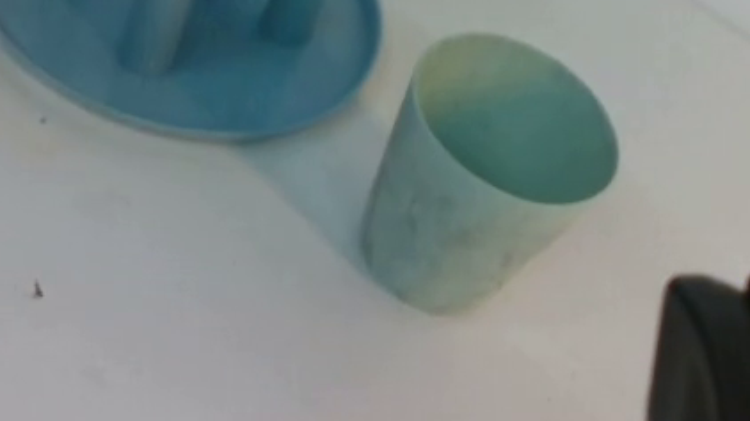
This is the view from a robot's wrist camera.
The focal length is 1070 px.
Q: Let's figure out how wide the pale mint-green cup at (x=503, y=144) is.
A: Maybe 6.7 cm.
